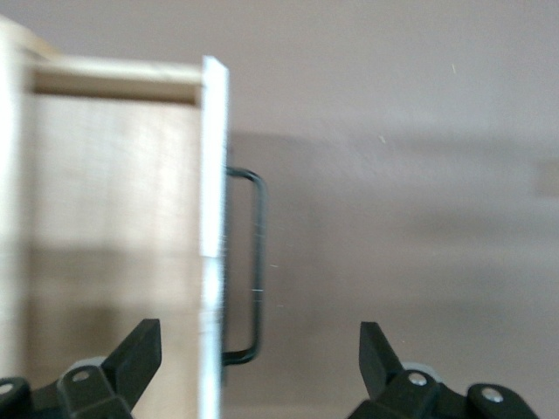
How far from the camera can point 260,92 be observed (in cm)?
42.5

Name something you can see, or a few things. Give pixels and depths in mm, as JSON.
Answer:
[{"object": "handle", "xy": [254, 271], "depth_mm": 432}]

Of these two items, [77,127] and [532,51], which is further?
[532,51]

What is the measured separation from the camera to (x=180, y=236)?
0.27 metres

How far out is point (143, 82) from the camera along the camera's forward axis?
0.25 m

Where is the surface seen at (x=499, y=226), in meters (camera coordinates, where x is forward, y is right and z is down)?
(0.454, 0.294, 0.018)

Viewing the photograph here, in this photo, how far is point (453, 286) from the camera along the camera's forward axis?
0.45 metres

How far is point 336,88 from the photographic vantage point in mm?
432

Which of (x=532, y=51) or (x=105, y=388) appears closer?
(x=105, y=388)

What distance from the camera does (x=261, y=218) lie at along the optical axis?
429mm

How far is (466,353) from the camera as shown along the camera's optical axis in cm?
45.8

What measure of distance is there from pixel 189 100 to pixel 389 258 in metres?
0.32

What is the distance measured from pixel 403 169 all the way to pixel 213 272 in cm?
30.8

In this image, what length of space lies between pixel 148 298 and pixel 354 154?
29.7 centimetres

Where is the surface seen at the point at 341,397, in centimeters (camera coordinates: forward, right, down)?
(44.7, 7.8, 24.5)

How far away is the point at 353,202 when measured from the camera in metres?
0.44

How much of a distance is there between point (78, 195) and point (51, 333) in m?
0.11
